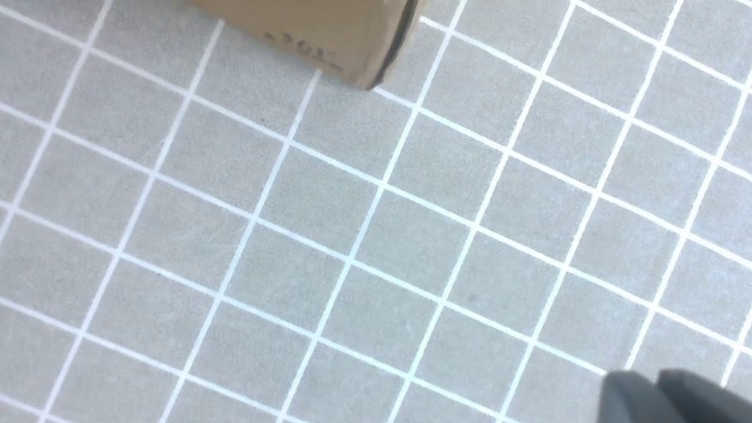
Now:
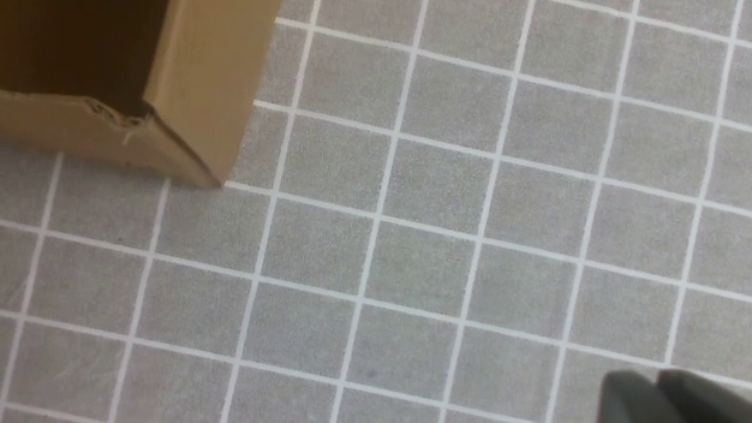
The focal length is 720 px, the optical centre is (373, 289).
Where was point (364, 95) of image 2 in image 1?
[519, 32]
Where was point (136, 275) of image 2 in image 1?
[271, 158]
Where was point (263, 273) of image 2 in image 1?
[390, 182]
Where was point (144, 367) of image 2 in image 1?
[262, 247]
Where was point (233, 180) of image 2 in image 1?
[380, 87]
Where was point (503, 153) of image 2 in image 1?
[636, 116]
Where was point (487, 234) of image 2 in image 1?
[605, 190]
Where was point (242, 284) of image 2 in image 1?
[368, 187]
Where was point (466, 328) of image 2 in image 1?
[567, 274]
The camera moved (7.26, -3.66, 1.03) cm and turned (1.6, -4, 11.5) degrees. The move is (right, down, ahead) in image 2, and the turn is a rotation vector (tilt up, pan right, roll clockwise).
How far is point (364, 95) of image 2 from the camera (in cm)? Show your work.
In image 1: (519, 32)
Lens distortion: small
Without the rotation = (519, 32) rotated by (-1.6, 4, -11.5) degrees = (517, 22)
Parallax in x = 517 - 364 = 153 px
Pixels from centre = 517 - 373 = 144 px
Depth = (focal length * move right - pixels from centre * move ahead) / parallax = (720 * 7.26 - 144 * 1.03) / 153 = (5227.2 - 148.32) / 153 = 5078.88 / 153 = 33.2 cm
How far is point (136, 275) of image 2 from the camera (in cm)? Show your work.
In image 1: (271, 158)
Lens distortion: small
Without the rotation = (271, 158) rotated by (-1.6, 4, -11.5) degrees = (300, 197)
Parallax in x = 300 - 136 = 164 px
Pixels from centre = 300 - 373 = -73 px
Depth = (focal length * move right - pixels from centre * move ahead) / parallax = (720 * 7.26 - (-73) * 1.03) / 164 = (5227.2 - (-75.19)) / 164 = 5302.39 / 164 = 32.3 cm
